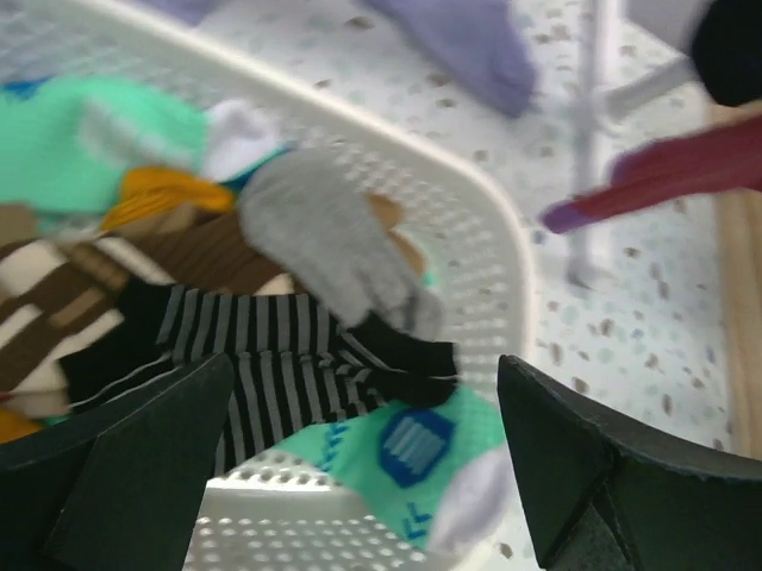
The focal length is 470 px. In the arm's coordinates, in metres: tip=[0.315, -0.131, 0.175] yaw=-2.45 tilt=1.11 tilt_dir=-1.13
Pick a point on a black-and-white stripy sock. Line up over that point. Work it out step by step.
Black-and-white stripy sock: at (274, 357)
Where the gripper would land: (269, 376)
Error right in the picture ≈ 0.002 m
Error up in the picture ≈ 0.010 m
Picture right, in the arm's axes = (cos(yaw), sin(yaw)) = (cos(-2.45), sin(-2.45)) = (-0.770, -0.638)
Picture up, in the arm's axes = (-sin(yaw), cos(yaw)) = (0.638, -0.770)
Move = error right · picture right + error up · picture up = 0.002 · (-0.770, -0.638) + 0.010 · (0.638, -0.770) = (0.005, -0.009) m
Target = tip + move = (0.315, -0.131) + (0.005, -0.009) = (0.320, -0.140) m
Distance to move = √(0.005² + (-0.009)²) = 0.010 m
Lined up before moving (within 0.02 m)? 0.010 < 0.02, so yes
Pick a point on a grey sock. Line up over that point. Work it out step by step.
Grey sock: at (322, 238)
Where the gripper would land: (269, 376)
Error right in the picture ≈ 0.021 m
Error up in the picture ≈ 0.077 m
Picture right, in the arm's axes = (cos(yaw), sin(yaw)) = (cos(-2.45), sin(-2.45)) = (-0.770, -0.638)
Picture up, in the arm's axes = (-sin(yaw), cos(yaw)) = (0.638, -0.770)
Move = error right · picture right + error up · picture up = 0.021 · (-0.770, -0.638) + 0.077 · (0.638, -0.770) = (0.033, -0.073) m
Target = tip + move = (0.315, -0.131) + (0.033, -0.073) = (0.348, -0.204) m
Distance to move = √(0.033² + (-0.073)²) = 0.080 m
Lined up before moving (within 0.02 m)? 0.080 ≥ 0.02, so no
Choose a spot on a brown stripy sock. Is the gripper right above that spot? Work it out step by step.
Brown stripy sock: at (203, 252)
Where the gripper would land: (269, 376)
Error right in the picture ≈ -0.041 m
Error up in the picture ≈ 0.062 m
Picture right, in the arm's axes = (cos(yaw), sin(yaw)) = (cos(-2.45), sin(-2.45)) = (-0.770, -0.638)
Picture up, in the arm's axes = (-sin(yaw), cos(yaw)) = (0.638, -0.770)
Move = error right · picture right + error up · picture up = -0.041 · (-0.770, -0.638) + 0.062 · (0.638, -0.770) = (0.071, -0.022) m
Target = tip + move = (0.315, -0.131) + (0.071, -0.022) = (0.386, -0.153) m
Distance to move = √(0.071² + (-0.022)²) = 0.074 m
Lined up (within 0.02 m)? 0.074 ≥ 0.02, so no
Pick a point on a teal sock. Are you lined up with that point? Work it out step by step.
Teal sock: at (411, 446)
Where the gripper would land: (269, 376)
Error right in the picture ≈ 0.080 m
Error up in the picture ≈ -0.040 m
Picture right, in the arm's axes = (cos(yaw), sin(yaw)) = (cos(-2.45), sin(-2.45)) = (-0.770, -0.638)
Picture up, in the arm's axes = (-sin(yaw), cos(yaw)) = (0.638, -0.770)
Move = error right · picture right + error up · picture up = 0.080 · (-0.770, -0.638) + (-0.040) · (0.638, -0.770) = (-0.087, -0.020) m
Target = tip + move = (0.315, -0.131) + (-0.087, -0.020) = (0.228, -0.151) m
Distance to move = √((-0.087)² + (-0.020)²) = 0.089 m
Lined up (within 0.02 m)? 0.089 ≥ 0.02, so no
